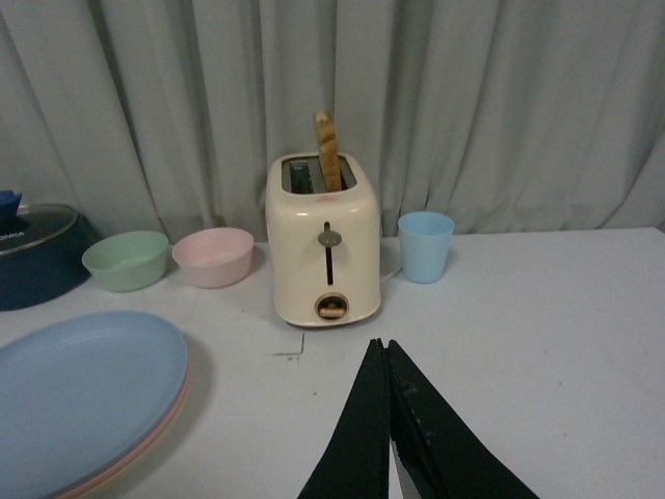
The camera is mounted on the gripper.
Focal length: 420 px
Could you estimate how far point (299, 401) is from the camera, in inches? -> 16.3
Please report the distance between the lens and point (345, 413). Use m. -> 0.073
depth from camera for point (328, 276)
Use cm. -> 46.1
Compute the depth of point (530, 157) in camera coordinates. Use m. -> 0.626
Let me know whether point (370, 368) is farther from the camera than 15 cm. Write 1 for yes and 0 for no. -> 0
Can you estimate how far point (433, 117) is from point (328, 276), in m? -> 0.291
